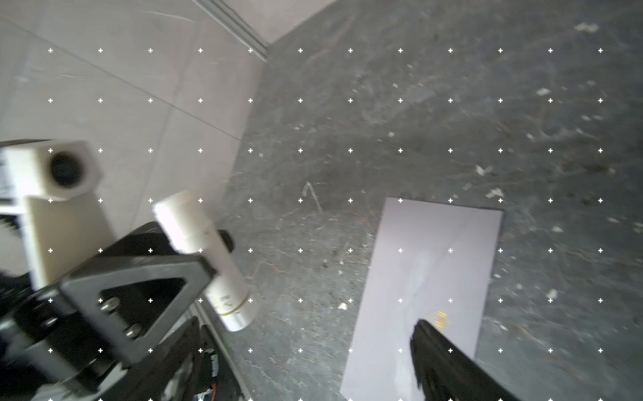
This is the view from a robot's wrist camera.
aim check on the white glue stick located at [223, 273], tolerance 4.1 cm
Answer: No.
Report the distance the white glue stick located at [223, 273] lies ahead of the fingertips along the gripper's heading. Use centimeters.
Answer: 4.8 cm in the pointing direction.
